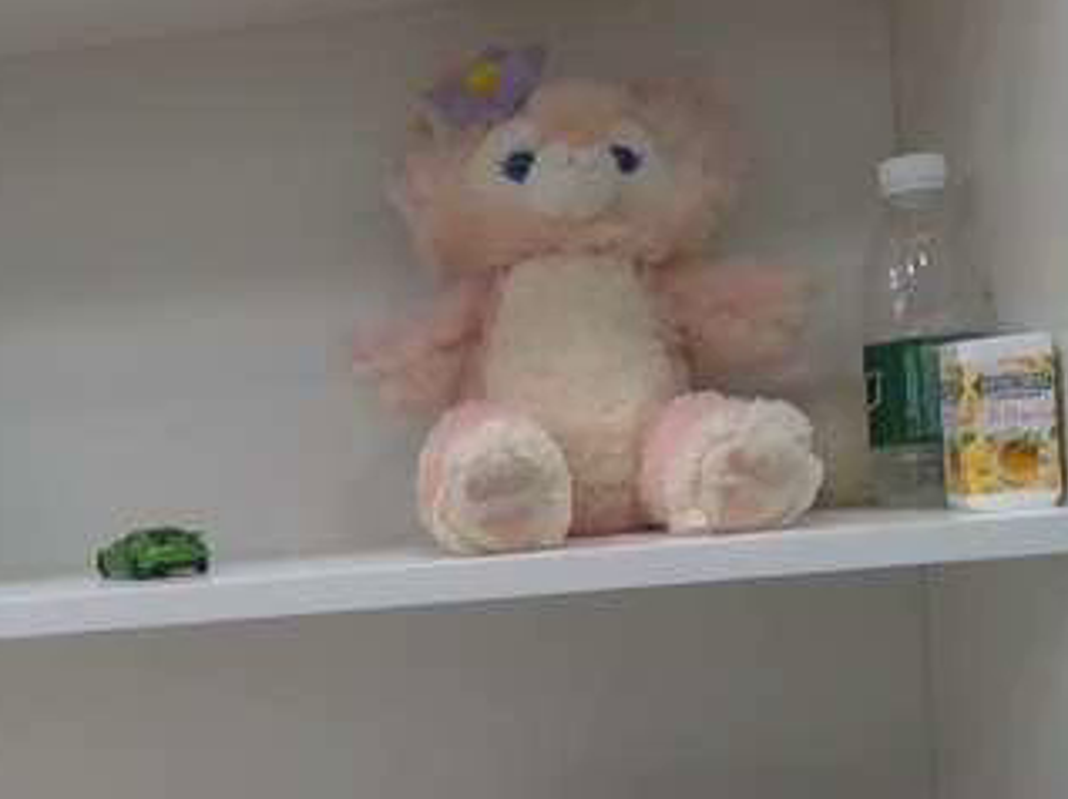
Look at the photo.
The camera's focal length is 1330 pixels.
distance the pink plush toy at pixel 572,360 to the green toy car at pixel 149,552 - 235 mm.
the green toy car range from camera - 657 mm.
